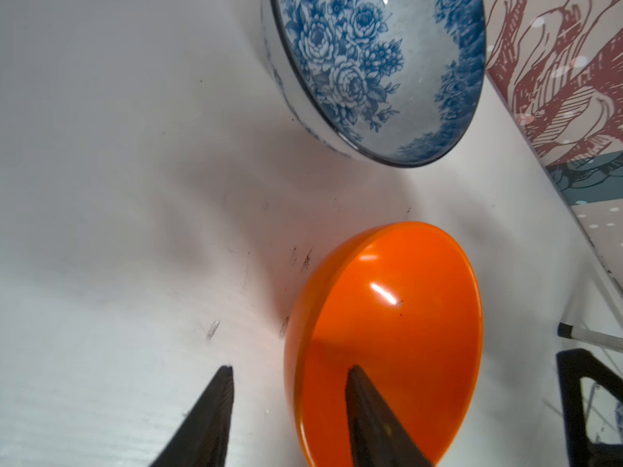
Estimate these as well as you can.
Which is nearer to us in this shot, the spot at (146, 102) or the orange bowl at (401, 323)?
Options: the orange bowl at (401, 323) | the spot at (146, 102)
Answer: the spot at (146, 102)
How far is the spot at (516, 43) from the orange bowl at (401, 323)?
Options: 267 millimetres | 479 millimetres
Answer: 267 millimetres
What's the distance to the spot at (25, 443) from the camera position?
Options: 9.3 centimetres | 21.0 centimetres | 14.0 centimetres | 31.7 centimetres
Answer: 9.3 centimetres
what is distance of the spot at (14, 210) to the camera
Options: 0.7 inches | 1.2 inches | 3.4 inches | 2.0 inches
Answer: 3.4 inches
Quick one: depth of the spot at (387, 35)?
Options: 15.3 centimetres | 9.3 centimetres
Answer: 15.3 centimetres
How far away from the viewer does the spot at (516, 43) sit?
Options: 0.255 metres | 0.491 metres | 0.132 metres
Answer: 0.255 metres
